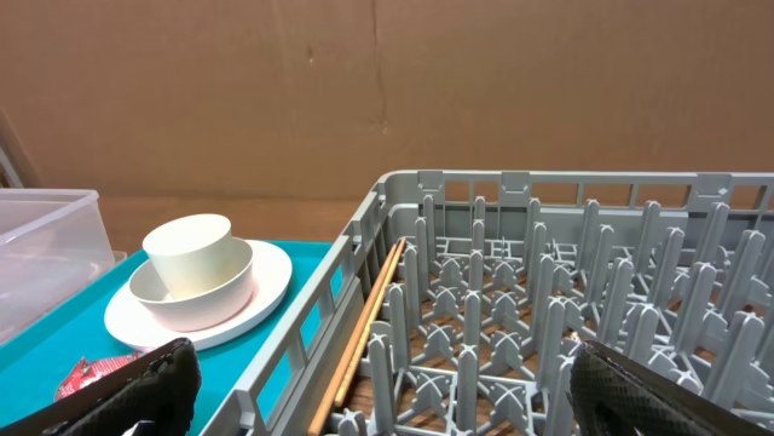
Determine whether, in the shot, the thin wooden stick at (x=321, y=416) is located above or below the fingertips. Below
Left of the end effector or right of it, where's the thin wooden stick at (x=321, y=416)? Left
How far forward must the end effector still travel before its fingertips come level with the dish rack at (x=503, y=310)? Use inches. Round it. 8 in
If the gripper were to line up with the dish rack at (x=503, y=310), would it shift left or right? Right
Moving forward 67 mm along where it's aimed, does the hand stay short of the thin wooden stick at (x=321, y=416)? Yep
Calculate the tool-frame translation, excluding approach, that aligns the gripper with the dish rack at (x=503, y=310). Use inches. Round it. Right 4 in, down 6 in
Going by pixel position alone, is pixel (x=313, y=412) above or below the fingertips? Below
